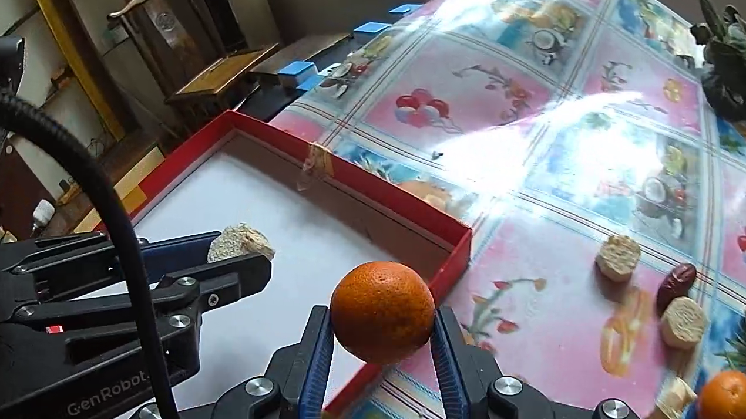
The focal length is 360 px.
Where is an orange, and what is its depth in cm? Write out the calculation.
Pixel: (380, 306)
Edge pixels: (330, 312), (433, 312)
Size in pixels = 433 - 330 = 103 px
Physical size ~ 3.3 cm
Depth = focal length * physical size / size in pixels = 360 * 3.3 / 103 = 11.5 cm
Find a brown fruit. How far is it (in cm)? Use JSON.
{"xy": [678, 282], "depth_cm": 14.4}
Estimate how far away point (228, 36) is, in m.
1.56
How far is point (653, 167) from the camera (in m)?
0.21
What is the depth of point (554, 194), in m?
0.22
